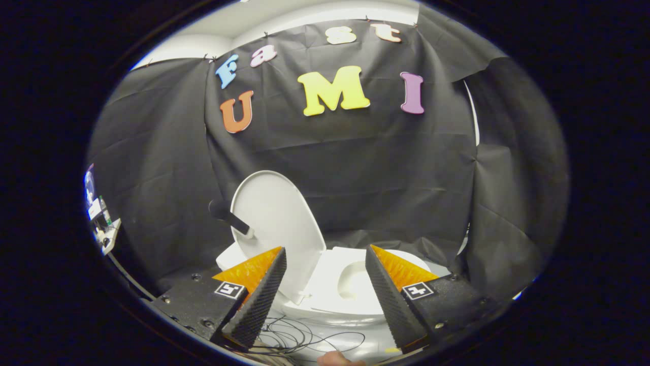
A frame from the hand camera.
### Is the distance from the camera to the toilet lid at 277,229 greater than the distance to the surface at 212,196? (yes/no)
no

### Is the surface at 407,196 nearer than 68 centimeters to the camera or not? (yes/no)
no

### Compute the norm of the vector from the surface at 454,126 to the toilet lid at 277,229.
106.6 centimeters

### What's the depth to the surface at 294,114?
92.4 centimeters

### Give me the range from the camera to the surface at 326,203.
115.6 centimeters

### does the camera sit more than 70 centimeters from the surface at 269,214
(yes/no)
no

